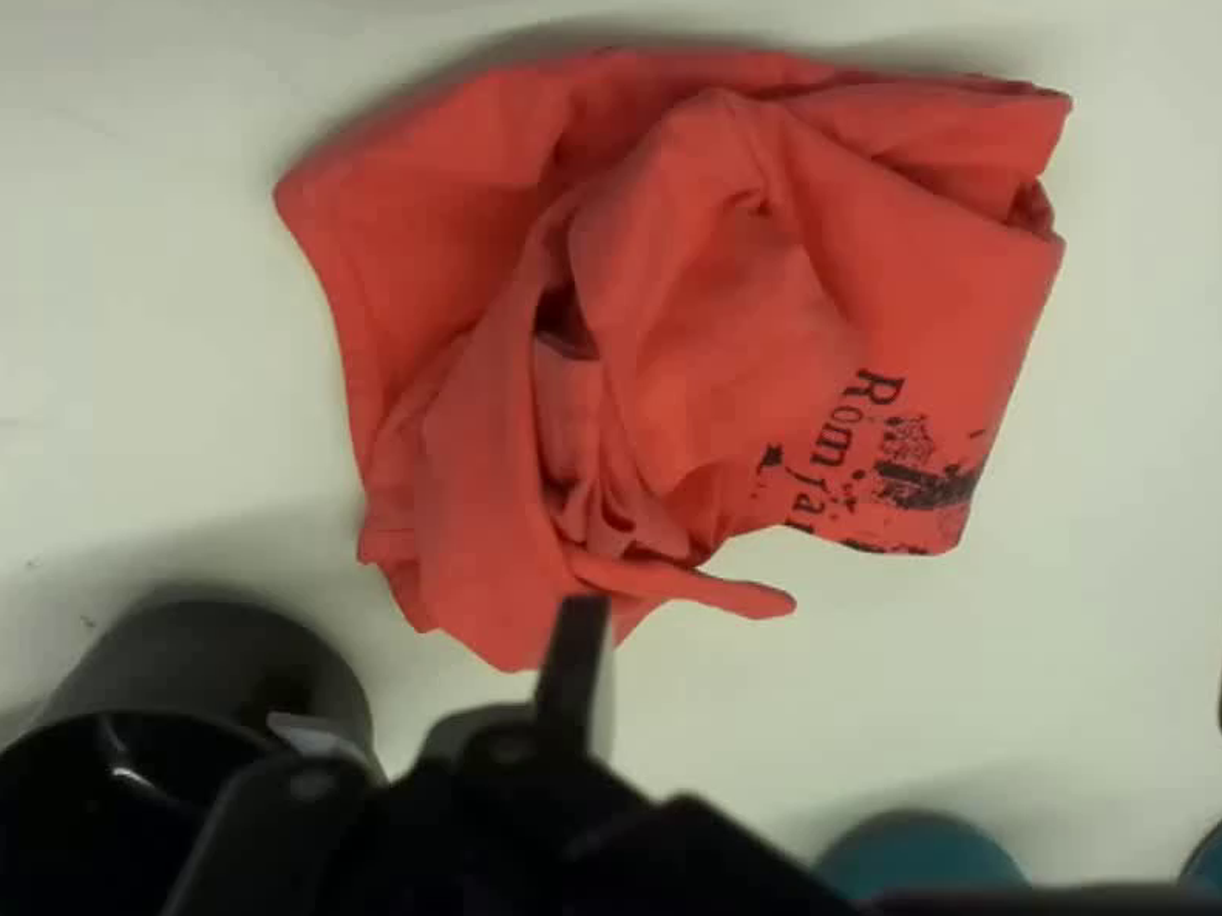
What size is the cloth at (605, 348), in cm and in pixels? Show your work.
Real span ≈ 23.5 cm
Edges: (347, 402), (1060, 254)
Span in pixels = sqrt((1060 - 347)^2 + (402 - 254)^2) = 728 px
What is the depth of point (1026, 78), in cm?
37.8
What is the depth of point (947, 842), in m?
0.481
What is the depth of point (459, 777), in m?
0.112
